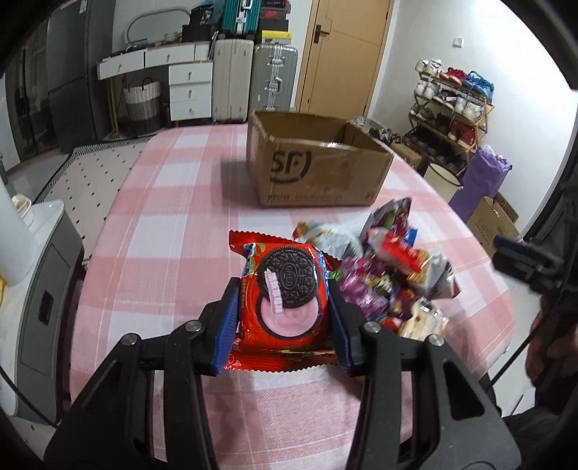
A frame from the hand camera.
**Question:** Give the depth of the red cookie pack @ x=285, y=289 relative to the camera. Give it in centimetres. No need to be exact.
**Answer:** 10

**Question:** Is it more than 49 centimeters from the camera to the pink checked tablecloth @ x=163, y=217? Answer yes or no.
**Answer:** No

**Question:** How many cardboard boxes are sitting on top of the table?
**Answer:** Just one

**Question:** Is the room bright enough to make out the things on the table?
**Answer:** Yes, the room is brightly lit and the things on the table are easy to see.

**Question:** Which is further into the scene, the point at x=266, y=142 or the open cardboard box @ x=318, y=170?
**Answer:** open cardboard box @ x=318, y=170

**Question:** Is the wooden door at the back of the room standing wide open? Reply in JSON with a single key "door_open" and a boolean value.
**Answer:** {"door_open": false}

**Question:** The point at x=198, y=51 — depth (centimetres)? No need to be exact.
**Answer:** 130

